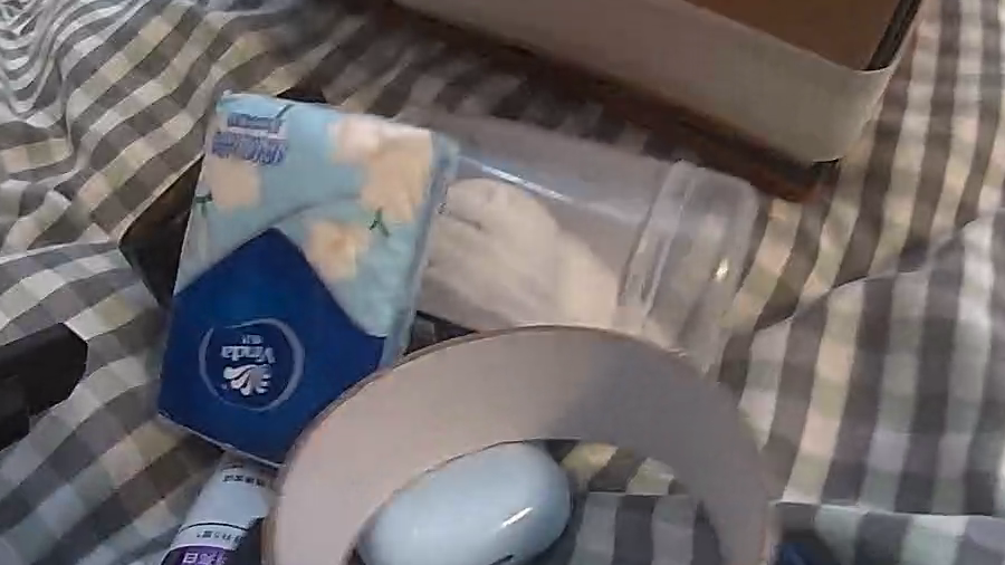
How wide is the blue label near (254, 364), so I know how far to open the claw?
I'd say 1.7 cm.
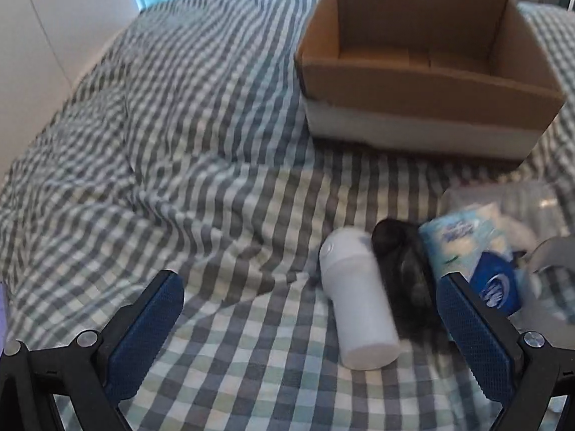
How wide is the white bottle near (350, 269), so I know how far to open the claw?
I'd say 3.1 cm.
